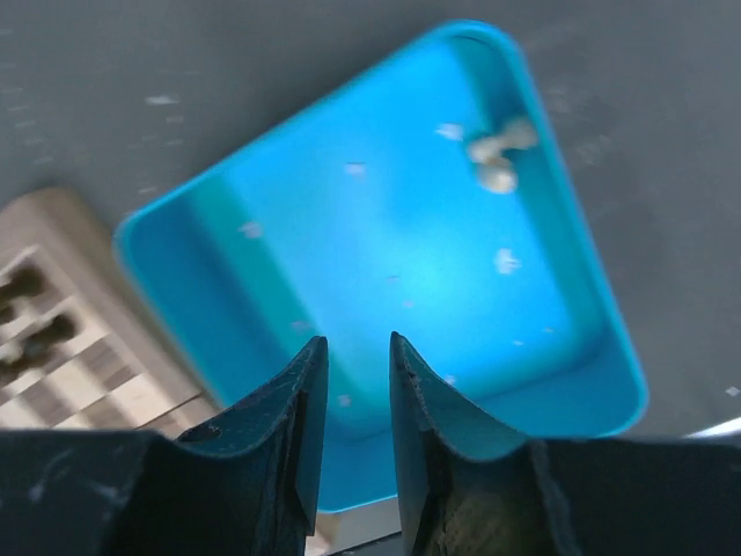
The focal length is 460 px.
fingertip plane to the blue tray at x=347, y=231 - 0.096m
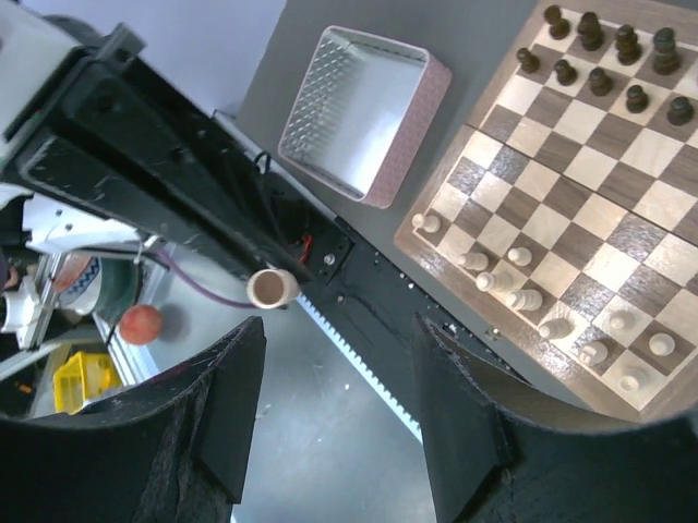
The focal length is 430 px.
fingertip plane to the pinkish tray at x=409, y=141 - 0.324m
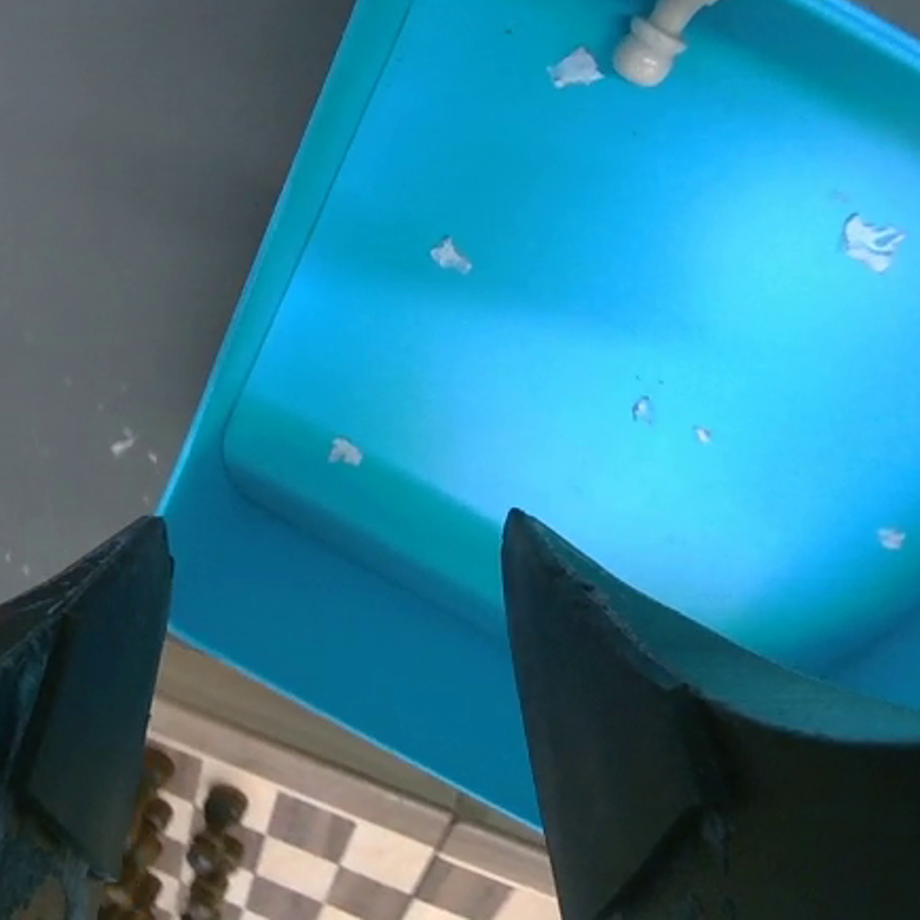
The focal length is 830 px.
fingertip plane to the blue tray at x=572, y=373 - 0.062m
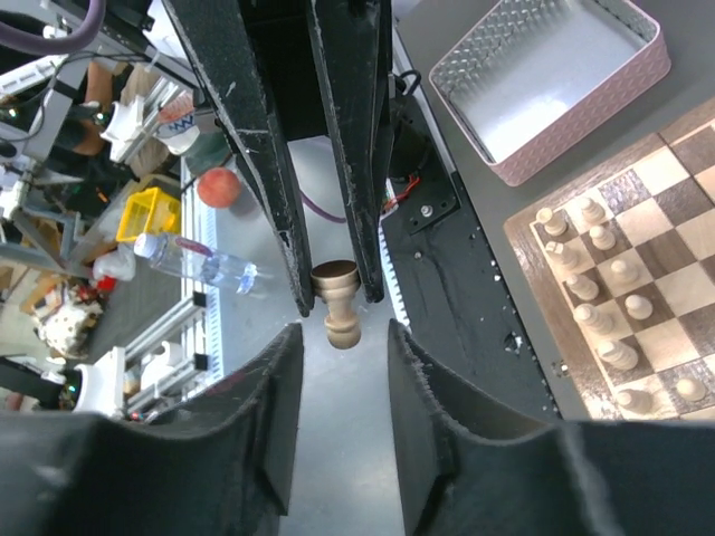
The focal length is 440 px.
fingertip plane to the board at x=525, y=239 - 0.202m
